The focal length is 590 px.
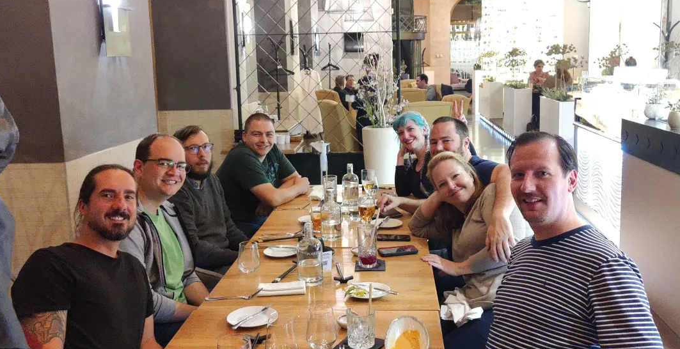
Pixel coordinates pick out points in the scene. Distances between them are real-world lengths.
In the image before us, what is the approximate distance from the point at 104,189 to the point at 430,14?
21.5 m

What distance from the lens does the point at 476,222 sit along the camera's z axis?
102 inches

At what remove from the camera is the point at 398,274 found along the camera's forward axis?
2262 millimetres

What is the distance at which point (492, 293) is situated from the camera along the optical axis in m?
2.40

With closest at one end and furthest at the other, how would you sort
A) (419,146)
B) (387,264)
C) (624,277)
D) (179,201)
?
(624,277) → (387,264) → (179,201) → (419,146)

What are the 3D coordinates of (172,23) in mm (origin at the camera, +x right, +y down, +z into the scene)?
(-1667, -1505, 5830)

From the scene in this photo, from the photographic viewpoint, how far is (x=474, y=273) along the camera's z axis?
2.48 metres

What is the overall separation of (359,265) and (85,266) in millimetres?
1020

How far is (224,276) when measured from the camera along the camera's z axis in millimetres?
2324

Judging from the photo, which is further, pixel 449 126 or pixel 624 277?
pixel 449 126

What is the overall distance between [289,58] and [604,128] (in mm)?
5271

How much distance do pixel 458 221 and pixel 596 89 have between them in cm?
406

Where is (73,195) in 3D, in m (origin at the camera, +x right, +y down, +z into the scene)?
(-1.60, 0.13, 3.51)

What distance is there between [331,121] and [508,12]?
969 centimetres

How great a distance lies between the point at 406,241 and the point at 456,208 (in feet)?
0.97

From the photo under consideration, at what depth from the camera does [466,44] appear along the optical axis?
23700 millimetres

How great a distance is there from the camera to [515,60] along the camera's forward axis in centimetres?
1412

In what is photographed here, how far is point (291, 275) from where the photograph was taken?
7.51 feet

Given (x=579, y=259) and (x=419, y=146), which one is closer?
(x=579, y=259)

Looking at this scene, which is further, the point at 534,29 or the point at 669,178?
the point at 534,29

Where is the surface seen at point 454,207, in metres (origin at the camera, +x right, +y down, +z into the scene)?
(0.56, 0.16, 2.84)

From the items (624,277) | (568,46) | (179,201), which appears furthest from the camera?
(568,46)

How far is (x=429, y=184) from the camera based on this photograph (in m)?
3.55
